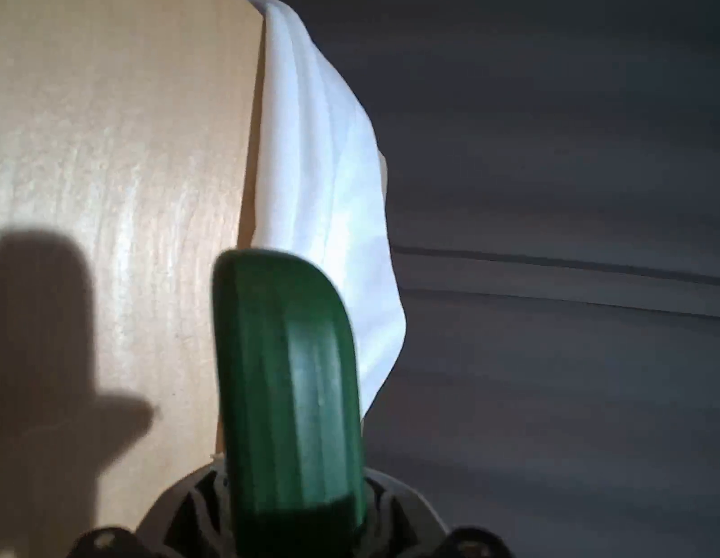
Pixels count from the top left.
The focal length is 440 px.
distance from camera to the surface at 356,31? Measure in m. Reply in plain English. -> The depth is 0.979 m.
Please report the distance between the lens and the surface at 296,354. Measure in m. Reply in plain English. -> 0.074 m, roughly.
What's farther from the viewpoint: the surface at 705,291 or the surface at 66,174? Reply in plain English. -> The surface at 705,291 is farther.
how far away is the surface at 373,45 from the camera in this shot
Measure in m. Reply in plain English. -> 0.971 m or so.
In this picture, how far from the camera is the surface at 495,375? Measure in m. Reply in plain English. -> That's 0.941 m.
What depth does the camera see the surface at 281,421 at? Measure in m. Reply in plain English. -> Its depth is about 0.071 m.
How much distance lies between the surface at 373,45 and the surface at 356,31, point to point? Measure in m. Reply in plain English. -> ~0.054 m
